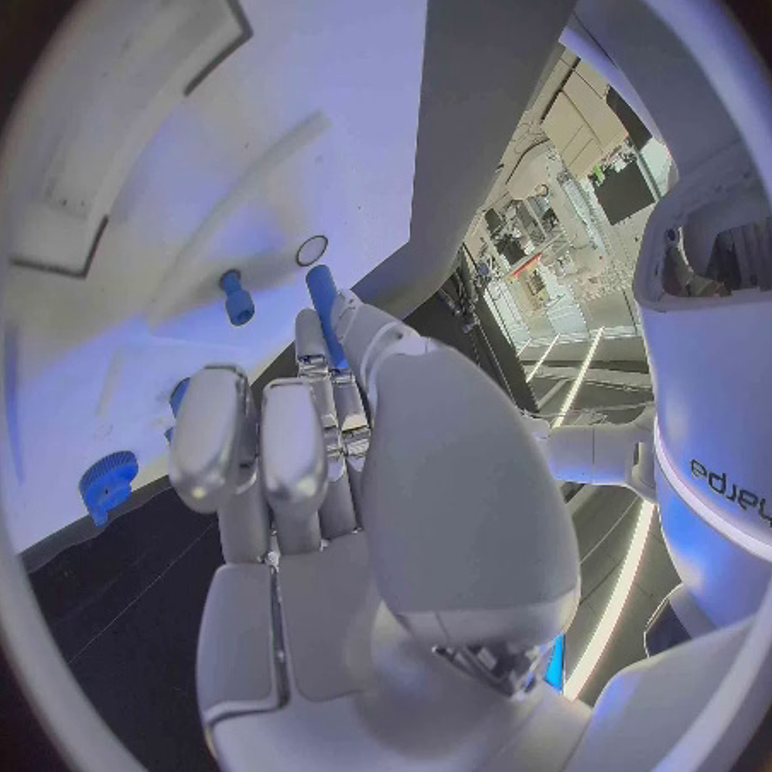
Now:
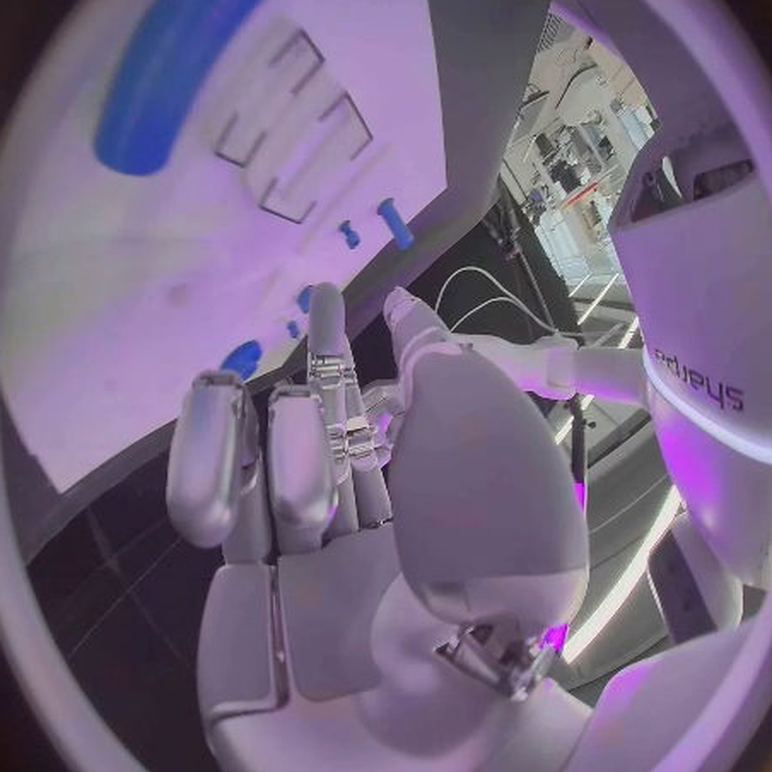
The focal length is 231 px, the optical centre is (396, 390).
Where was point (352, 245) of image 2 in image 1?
[240, 316]
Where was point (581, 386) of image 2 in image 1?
[561, 470]
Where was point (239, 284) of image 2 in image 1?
[49, 387]
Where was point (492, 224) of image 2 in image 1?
[449, 295]
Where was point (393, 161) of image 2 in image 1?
[325, 159]
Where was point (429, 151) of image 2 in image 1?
[391, 164]
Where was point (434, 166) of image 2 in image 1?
[396, 198]
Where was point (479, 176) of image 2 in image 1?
[446, 233]
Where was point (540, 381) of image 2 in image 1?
hidden
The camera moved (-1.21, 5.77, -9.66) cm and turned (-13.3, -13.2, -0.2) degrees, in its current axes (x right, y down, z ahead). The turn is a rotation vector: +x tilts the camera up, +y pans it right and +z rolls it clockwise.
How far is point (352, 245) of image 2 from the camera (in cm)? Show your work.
In image 1: (240, 316)
Lens distortion: too large to triangulate
Depth by eye ≈ 19.2 cm
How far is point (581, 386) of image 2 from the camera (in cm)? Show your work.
In image 1: (561, 470)
Lens distortion: too large to triangulate
Depth by eye ≈ 39.9 cm
